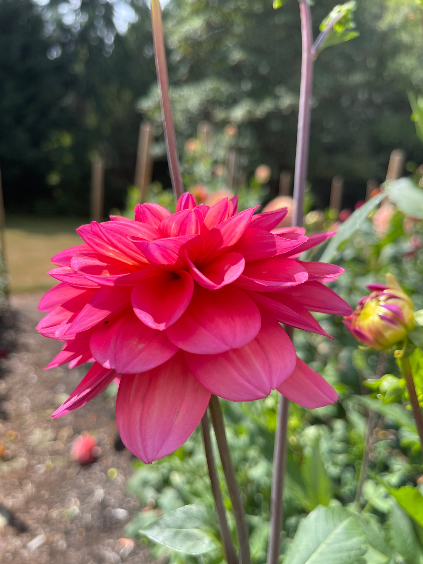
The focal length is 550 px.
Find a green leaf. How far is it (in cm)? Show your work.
Location: (184, 531)
Edges: (138, 530), (212, 533)
Size in the image = √((212 − 138)² + (533 − 530)²) = 74 px
True size ≈ 4.1 cm
Depth = focal length × true size ÷ size in the image = 550 × 4.1 ÷ 74 = 30.5 cm
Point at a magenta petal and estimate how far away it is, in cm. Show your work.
Location: (159, 409)
Edges: (130, 451), (187, 366)
Size in the image = √((187 − 130)² + (451 − 366)²) = 102 px
True size ≈ 4.5 cm
Depth = focal length × true size ÷ size in the image = 550 × 4.5 ÷ 102 = 24.3 cm
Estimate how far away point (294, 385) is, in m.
0.261
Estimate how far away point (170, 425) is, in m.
0.240
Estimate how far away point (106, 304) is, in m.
0.254
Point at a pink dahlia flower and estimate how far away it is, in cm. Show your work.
Location: (186, 315)
Edges: (42, 333), (330, 290)
Size in the image = √((330 − 42)² + (333 − 290)²) = 291 px
True size ≈ 13.6 cm
Depth = focal length × true size ÷ size in the image = 550 × 13.6 ÷ 291 = 25.7 cm
